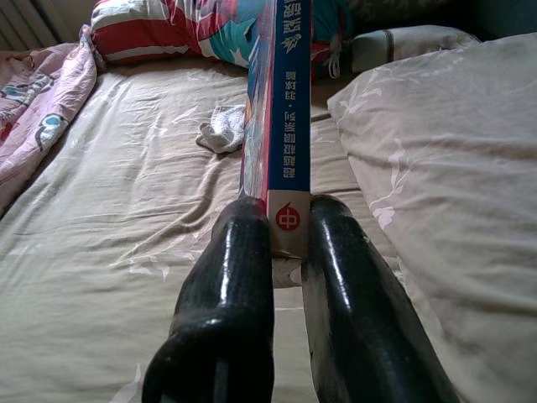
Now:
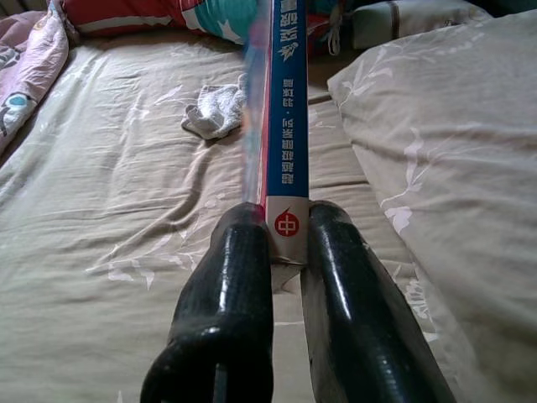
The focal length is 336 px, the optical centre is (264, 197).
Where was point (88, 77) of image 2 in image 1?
[113, 100]
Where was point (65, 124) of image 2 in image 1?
[92, 141]
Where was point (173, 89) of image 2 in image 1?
[189, 109]
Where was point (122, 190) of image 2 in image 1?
[142, 197]
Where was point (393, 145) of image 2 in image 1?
[380, 154]
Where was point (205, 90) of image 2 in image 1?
[218, 110]
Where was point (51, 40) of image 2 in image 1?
[82, 68]
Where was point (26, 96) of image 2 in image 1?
[59, 116]
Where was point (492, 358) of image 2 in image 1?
[453, 327]
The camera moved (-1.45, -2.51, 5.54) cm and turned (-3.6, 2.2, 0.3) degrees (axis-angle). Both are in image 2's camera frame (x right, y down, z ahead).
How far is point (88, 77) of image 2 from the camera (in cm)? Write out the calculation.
Same point in image 1: (113, 100)
Lens distortion: small
Corrected for the turn = (113, 100) rotated by (3.6, -2.2, -0.3) degrees = (93, 75)
Parallax in x = 93 - 88 = 5 px, too small to triangulate
Depth ≈ 83.0 cm
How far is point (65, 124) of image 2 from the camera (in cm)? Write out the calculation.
Same point in image 1: (92, 141)
Lens distortion: small
Corrected for the turn = (92, 141) rotated by (3.6, -2.2, -0.3) degrees = (73, 119)
Parallax in x = 73 - 65 = 8 px, too small to triangulate
Depth ≈ 70.4 cm
